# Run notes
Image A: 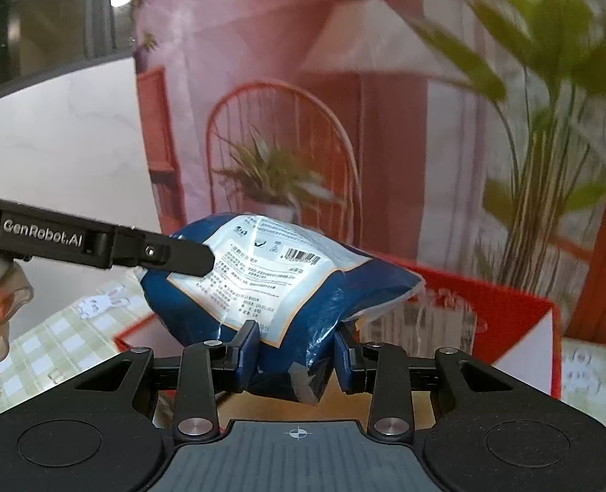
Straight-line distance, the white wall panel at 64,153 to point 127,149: 23.8 centimetres.
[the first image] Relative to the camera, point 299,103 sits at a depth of 55.6 centimetres.
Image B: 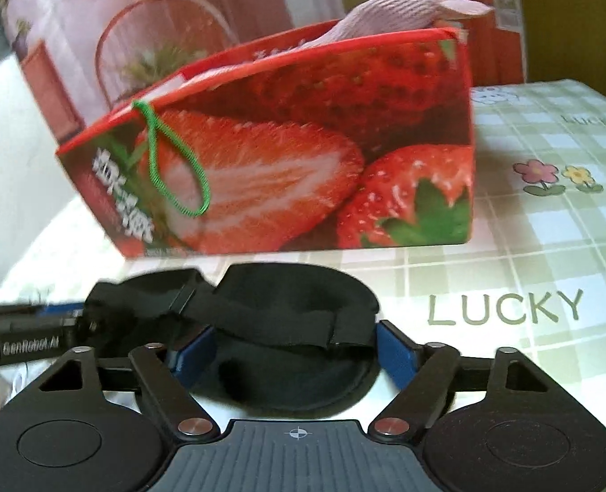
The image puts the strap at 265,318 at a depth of 17.7 centimetres.
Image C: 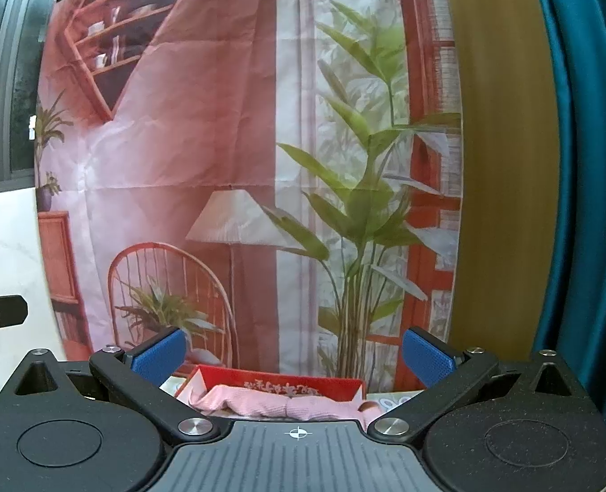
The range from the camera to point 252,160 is 69.9 centimetres.
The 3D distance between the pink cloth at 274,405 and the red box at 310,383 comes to 7.6 centimetres.
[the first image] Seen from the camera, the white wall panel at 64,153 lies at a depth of 91.9 centimetres.
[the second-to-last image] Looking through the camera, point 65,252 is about 36.7 centimetres away.
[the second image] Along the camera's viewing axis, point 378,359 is 13.2 centimetres out.
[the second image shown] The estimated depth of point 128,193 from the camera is 23.3 centimetres.
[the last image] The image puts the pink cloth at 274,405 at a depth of 50.6 centimetres.
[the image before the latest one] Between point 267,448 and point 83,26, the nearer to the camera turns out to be point 267,448.
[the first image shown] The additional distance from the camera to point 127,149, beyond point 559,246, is 66.8 centimetres.
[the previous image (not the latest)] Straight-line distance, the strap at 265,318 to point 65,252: 35.5 centimetres.
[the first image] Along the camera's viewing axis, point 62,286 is 104.8 centimetres out.
